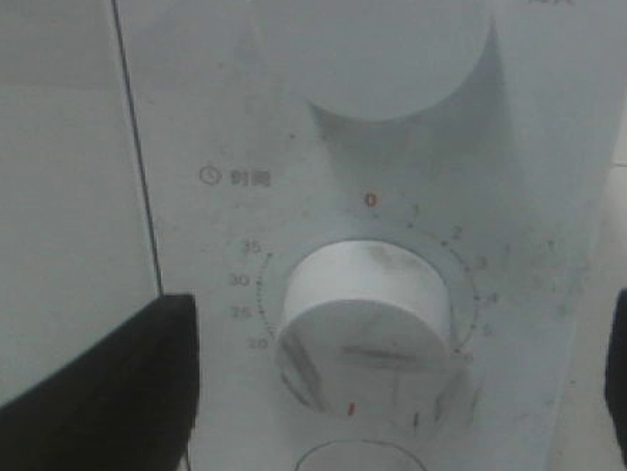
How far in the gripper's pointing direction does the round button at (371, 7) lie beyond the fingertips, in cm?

Looks like 0.8 centimetres.

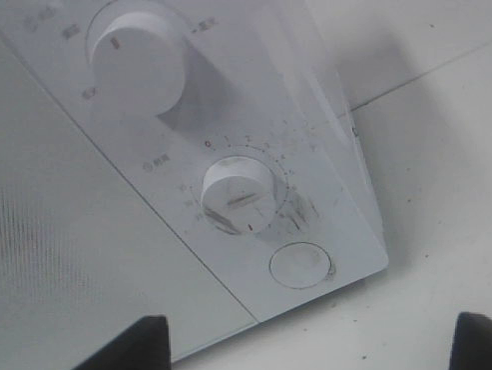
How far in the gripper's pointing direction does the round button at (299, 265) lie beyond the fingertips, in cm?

Looks like 15.9 centimetres.

